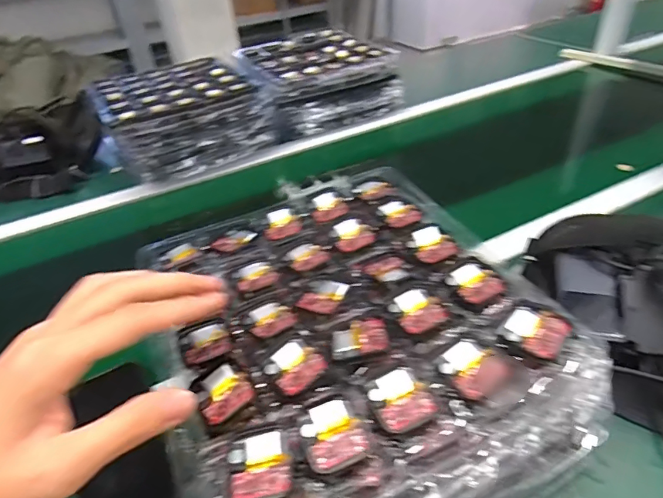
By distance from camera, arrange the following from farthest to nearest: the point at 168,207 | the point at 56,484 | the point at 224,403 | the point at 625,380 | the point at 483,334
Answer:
the point at 168,207 > the point at 625,380 > the point at 483,334 > the point at 224,403 > the point at 56,484

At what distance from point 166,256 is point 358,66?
25.65 inches

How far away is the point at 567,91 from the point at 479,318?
1.116 m

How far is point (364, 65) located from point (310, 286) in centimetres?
67.5

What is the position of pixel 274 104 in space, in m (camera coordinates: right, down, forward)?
(-0.104, -0.266, 0.857)

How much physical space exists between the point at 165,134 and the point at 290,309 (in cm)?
54.5

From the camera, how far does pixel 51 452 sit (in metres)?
0.217

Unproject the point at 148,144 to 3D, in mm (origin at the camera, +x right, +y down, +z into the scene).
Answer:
(-301, -172, 768)

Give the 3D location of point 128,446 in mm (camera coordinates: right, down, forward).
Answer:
(-101, 98, 231)

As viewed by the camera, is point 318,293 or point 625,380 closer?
point 318,293

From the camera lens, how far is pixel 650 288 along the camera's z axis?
1.420 ft

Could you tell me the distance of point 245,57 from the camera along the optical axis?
999 mm

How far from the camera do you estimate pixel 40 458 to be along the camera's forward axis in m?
0.214

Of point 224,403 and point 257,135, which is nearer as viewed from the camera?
point 224,403

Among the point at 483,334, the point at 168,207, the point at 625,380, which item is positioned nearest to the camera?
the point at 483,334

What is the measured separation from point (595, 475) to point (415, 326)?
22.2 cm

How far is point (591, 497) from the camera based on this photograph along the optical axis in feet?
1.228

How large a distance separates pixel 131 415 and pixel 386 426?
13.9 centimetres

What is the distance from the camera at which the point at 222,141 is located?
2.723 feet

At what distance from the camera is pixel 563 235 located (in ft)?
1.778

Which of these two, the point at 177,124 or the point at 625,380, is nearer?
the point at 625,380

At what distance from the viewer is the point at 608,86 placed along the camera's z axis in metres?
1.228

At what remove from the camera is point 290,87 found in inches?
33.84
